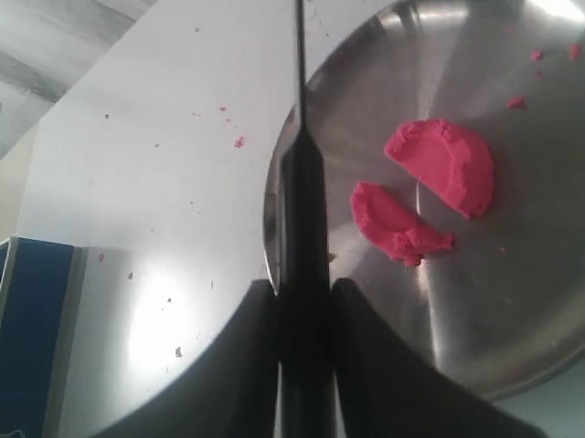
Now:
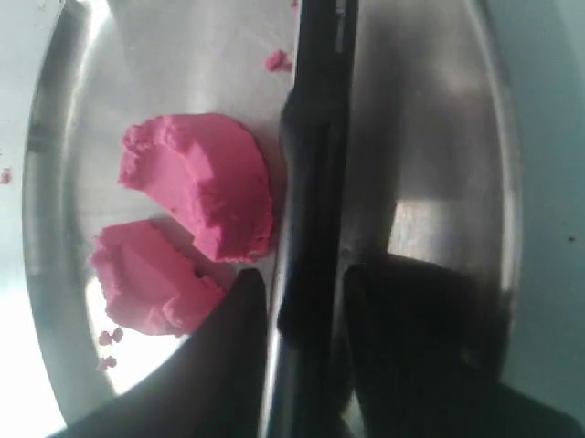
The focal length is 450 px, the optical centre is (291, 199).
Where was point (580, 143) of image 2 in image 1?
out of view
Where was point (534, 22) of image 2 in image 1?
out of view
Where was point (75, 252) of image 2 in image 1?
hidden
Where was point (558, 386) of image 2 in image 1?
out of view
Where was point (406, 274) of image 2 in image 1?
out of view
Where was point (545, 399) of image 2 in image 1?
out of view
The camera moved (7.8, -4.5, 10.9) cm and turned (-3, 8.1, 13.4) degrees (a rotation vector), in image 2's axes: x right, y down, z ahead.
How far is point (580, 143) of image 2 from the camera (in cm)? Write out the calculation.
Same point in image 1: out of view, so can't triangulate
Depth by eye ≈ 10.6 cm
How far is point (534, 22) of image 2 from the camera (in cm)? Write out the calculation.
Same point in image 1: out of view, so can't triangulate
Depth by eye ≈ 11.4 cm
